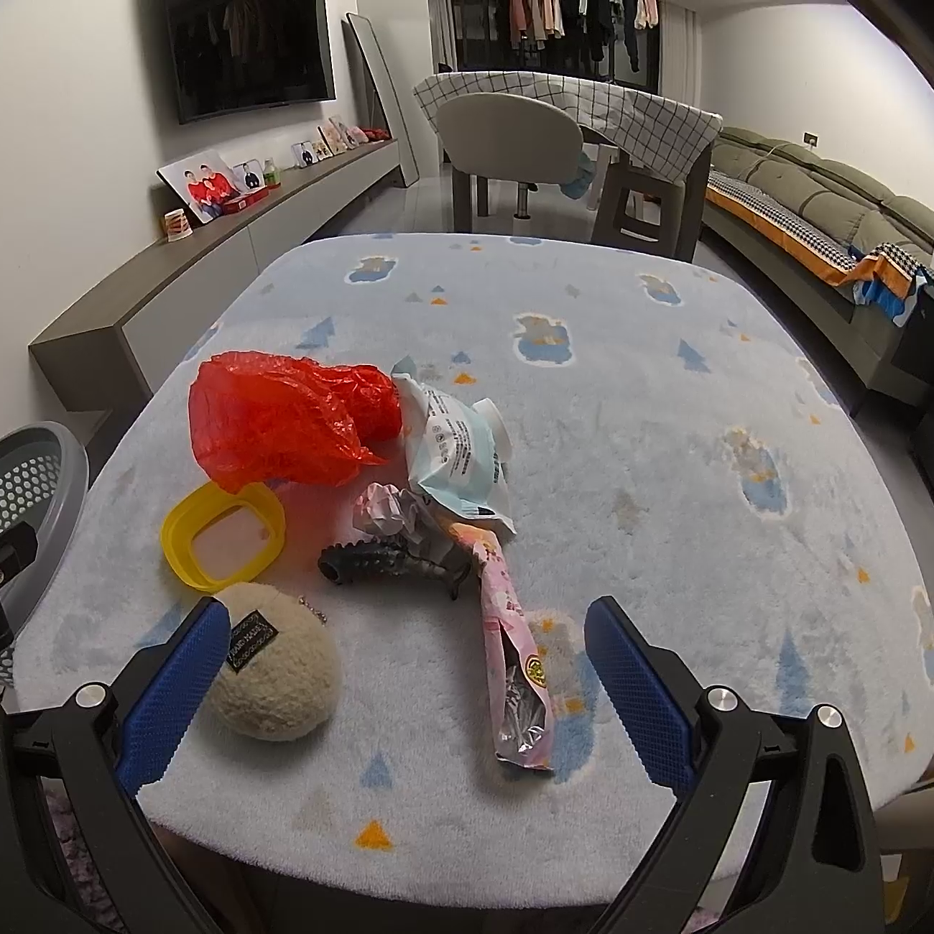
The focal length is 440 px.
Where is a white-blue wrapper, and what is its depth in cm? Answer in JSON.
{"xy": [463, 458], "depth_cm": 20.9}
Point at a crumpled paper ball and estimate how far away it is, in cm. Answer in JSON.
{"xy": [388, 506], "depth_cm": 20.9}
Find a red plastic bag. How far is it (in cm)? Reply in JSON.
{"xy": [282, 424], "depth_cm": 19.3}
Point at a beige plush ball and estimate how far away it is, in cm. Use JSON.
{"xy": [271, 673], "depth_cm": 15.3}
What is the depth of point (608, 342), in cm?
35.2
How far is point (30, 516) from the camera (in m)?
0.372
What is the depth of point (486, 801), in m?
0.149
